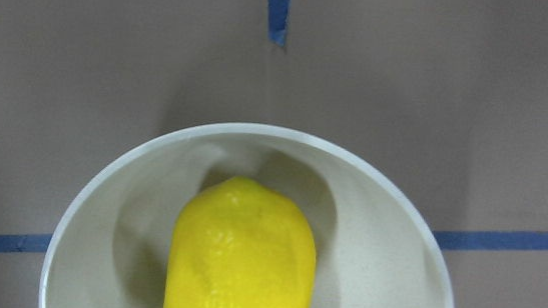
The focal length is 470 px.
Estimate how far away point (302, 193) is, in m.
0.229
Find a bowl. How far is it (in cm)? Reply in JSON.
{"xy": [382, 271], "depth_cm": 20.3}
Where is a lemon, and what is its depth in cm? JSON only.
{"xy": [241, 261], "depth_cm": 18.2}
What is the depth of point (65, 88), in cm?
23.1
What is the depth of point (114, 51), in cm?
22.5
